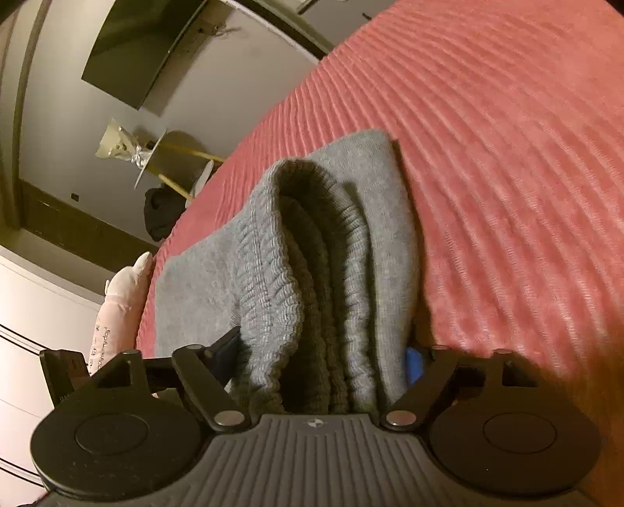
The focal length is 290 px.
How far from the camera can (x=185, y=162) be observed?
192.7cm

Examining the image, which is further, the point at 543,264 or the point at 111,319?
the point at 111,319

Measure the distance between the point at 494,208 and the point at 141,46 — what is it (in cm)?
192.6

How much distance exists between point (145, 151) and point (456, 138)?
6.482ft

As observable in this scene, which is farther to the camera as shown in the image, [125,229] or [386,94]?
[125,229]

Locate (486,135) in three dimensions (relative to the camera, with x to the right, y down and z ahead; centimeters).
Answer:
(10.1, -7.6, 13.6)

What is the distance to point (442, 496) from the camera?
0.036 m

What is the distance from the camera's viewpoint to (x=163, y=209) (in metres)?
1.921

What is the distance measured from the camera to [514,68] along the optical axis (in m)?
0.125

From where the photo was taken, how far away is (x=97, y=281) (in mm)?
2694

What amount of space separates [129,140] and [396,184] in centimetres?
197.5

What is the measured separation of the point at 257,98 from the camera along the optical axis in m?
1.604

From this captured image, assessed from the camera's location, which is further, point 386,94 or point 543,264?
point 386,94

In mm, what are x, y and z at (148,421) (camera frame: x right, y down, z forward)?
(-36, 34, 50)

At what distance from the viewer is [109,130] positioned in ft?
4.696

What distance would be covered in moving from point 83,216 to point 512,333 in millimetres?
3336

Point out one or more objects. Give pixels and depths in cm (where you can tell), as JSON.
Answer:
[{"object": "stacked waistband", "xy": [289, 242]}, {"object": "pants", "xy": [312, 254]}, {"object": "bed cover", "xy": [507, 156], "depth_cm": 12.3}, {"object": "pink plush toy", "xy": [121, 296], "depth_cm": 65.0}]

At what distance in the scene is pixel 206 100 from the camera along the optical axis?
1.580 metres
